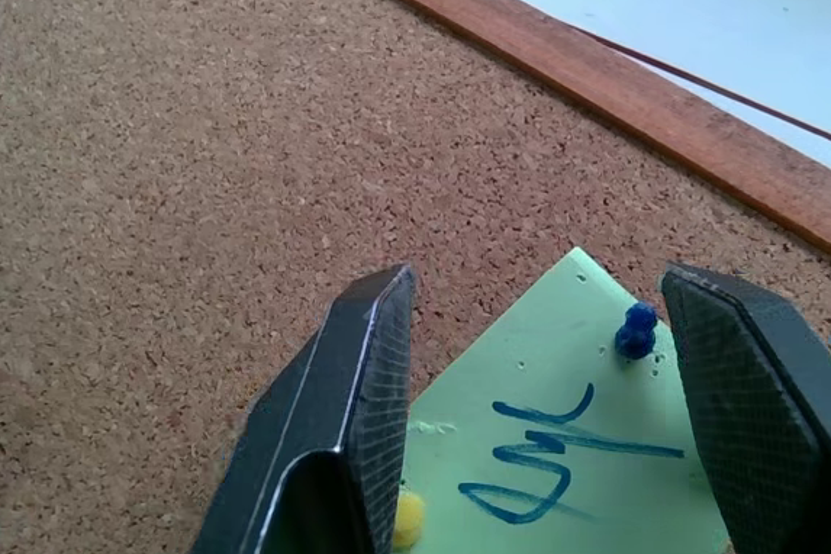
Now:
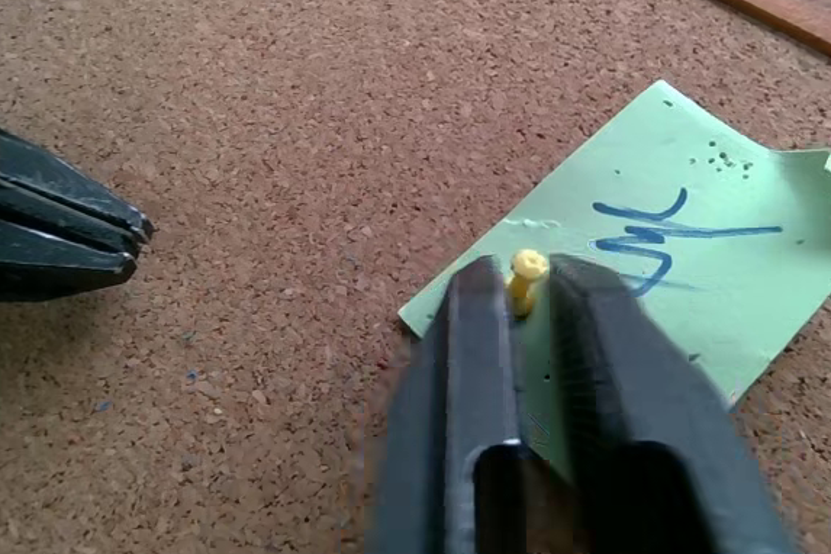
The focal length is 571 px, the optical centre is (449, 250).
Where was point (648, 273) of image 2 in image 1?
[545, 492]
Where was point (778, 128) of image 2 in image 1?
hidden
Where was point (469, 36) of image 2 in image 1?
[368, 191]
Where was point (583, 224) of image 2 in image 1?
[481, 427]
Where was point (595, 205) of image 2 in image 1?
[495, 404]
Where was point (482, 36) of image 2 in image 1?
[381, 190]
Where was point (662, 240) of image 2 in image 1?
[562, 449]
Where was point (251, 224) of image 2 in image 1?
[131, 433]
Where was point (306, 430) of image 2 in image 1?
out of view
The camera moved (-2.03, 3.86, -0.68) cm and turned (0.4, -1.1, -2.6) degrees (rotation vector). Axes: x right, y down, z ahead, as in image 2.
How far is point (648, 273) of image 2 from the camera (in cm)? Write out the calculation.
Same point in image 1: (545, 492)
Lens distortion: small
With the camera's turn undone = (545, 492) rotated by (-0.4, 1.1, 2.6) degrees = (545, 502)
Disparity in y = 502 - 273 = 229 px
Pixels from centre = 502 - 250 = 252 px
Depth = (focal length · move down - pixels from centre · move ahead) / disparity = (571 · 3.86 - 252 · (-0.68)) / 229 = (2204.06 - (-171.36)) / 229 = 2375.42 / 229 = 10.4 cm
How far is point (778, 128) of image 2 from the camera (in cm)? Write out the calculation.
Same point in image 1: hidden, so can't triangulate
Depth by eye ≈ 12.1 cm
